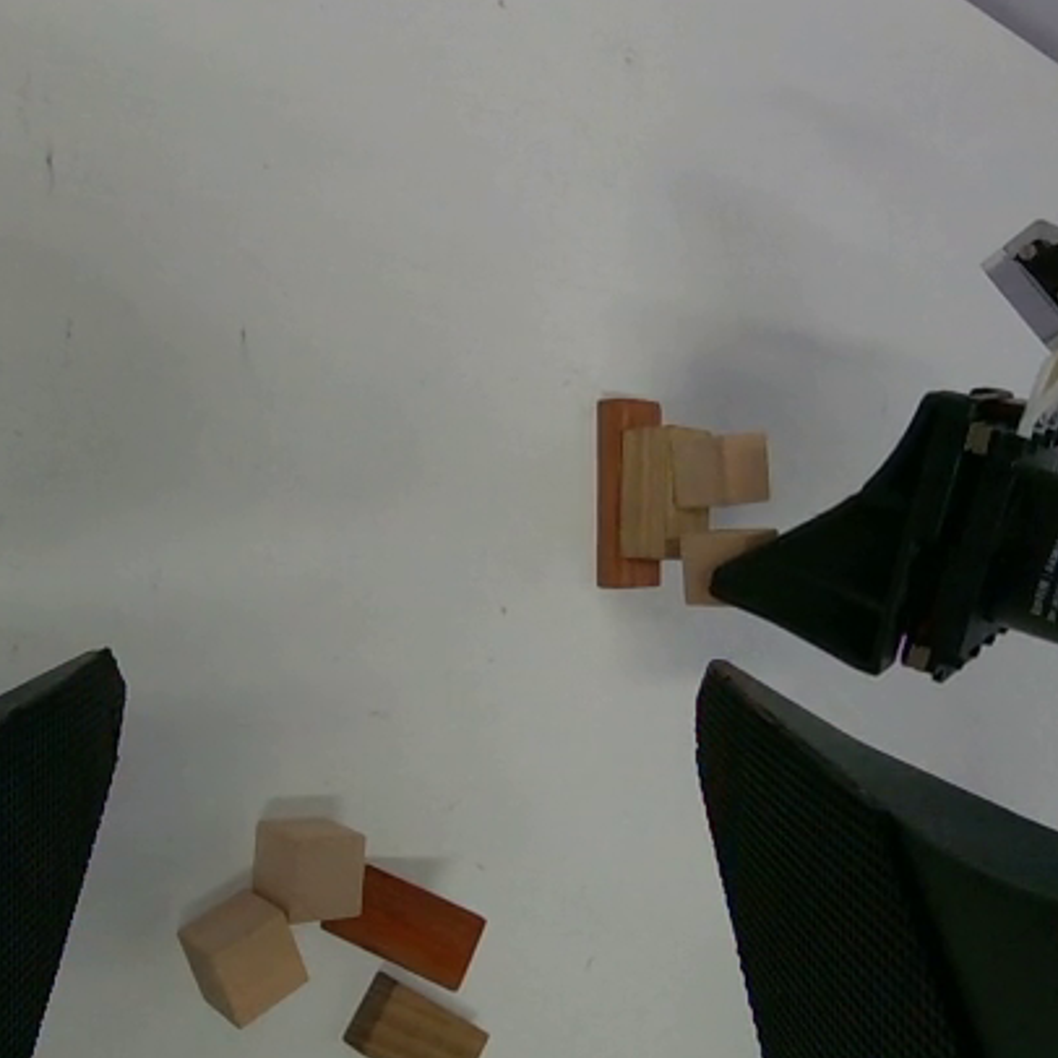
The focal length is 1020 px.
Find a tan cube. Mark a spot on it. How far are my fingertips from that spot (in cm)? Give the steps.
Where the fingertips would meet: at (401, 672), depth ≈ 14.9 cm
Tan cube: at (308, 858), depth ≈ 36.3 cm
Ahead = object depth - fingertip depth = 36.3 - 14.9 = 21.4 cm
Right of the fingertips ≈ -4.2 cm
Down from the fingertips ≈ 9.2 cm
Distance = sqrt(ahead^2 + right^2 + down^2) = sqrt(21.4^2 + (-4.2)^2 + 9.2^2) = 23.7 cm
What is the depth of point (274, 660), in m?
0.386
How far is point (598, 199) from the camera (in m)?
0.486
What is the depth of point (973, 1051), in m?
0.071
